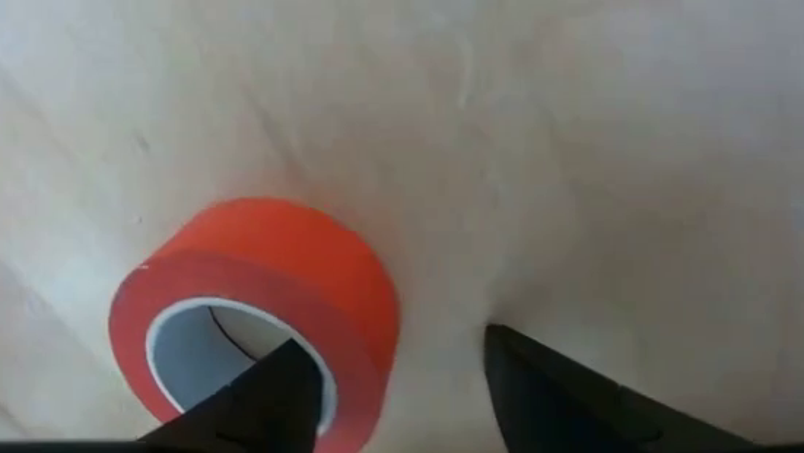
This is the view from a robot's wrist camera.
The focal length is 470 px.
which way in the cam pic up or down so the jaws face the red tape at [260, 313]
Return JSON.
=> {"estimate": "up"}
Is the red tape at [260, 313] right of the gripper or left of it? Return JSON.
=> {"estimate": "left"}
